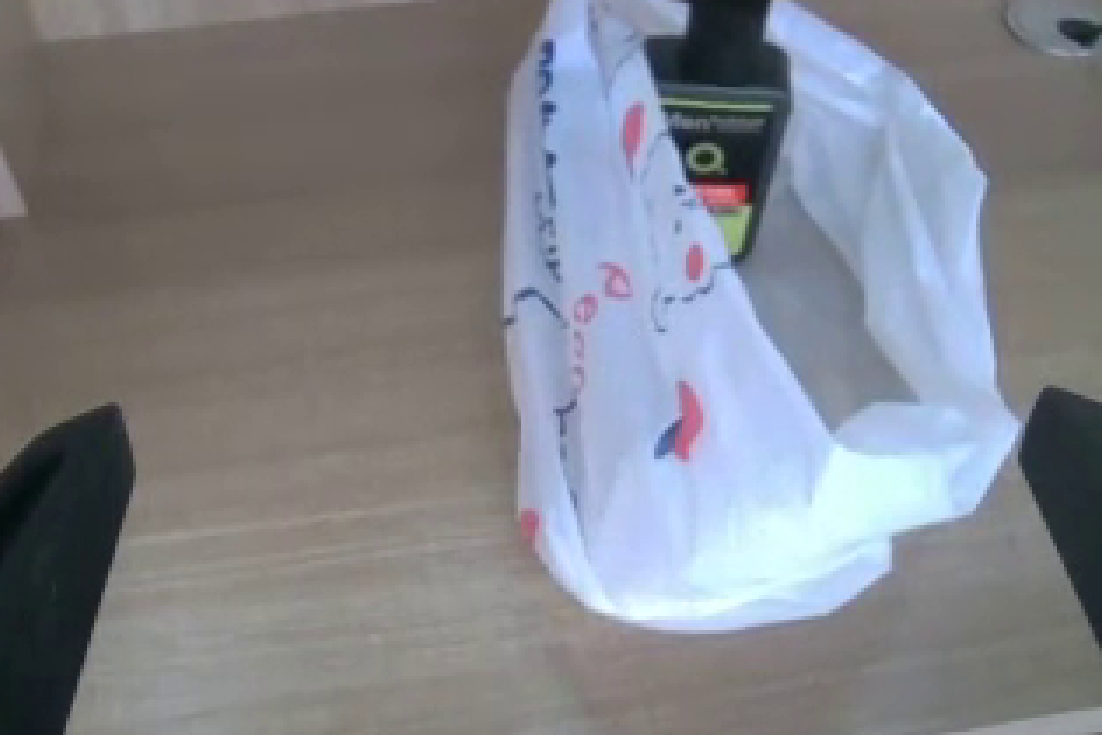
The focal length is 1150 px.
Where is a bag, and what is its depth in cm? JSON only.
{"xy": [750, 442], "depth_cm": 32.5}
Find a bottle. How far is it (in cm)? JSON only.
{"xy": [718, 68], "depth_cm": 44.5}
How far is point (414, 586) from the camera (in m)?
0.437
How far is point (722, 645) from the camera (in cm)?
42.3
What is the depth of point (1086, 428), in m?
0.118
